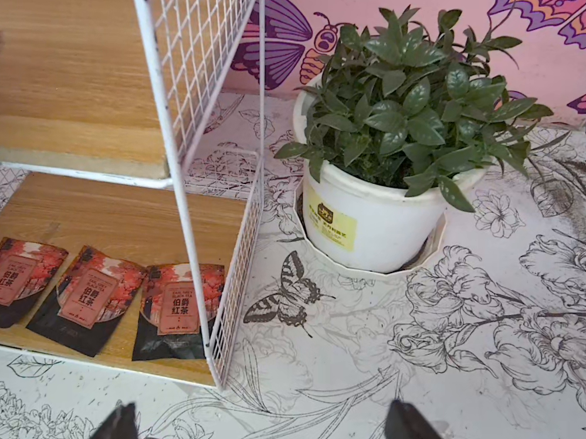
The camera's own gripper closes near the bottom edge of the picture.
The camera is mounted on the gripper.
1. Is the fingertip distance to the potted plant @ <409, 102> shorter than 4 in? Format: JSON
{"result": false}
